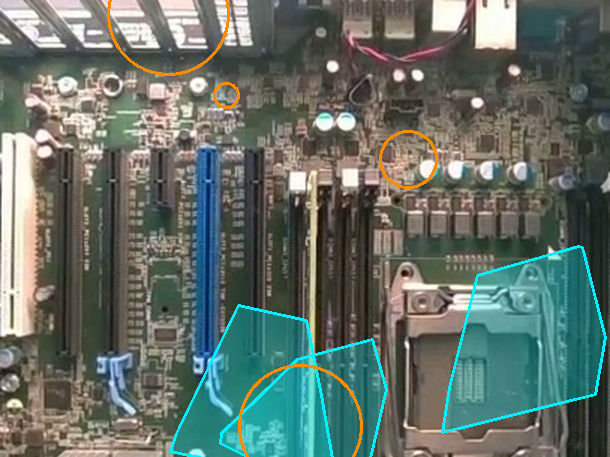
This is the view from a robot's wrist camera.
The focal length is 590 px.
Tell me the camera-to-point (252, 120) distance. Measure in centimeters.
26.8 cm

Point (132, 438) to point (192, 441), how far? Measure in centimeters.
2.7 cm

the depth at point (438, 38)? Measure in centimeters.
25.4 cm

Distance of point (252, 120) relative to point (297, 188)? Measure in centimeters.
4.3 cm

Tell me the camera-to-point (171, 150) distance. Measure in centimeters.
26.1 cm

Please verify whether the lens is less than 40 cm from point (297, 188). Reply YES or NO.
YES

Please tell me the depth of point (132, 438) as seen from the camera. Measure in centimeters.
25.3 cm

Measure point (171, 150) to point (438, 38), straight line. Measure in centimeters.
12.3 cm

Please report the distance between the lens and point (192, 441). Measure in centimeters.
25.5 cm

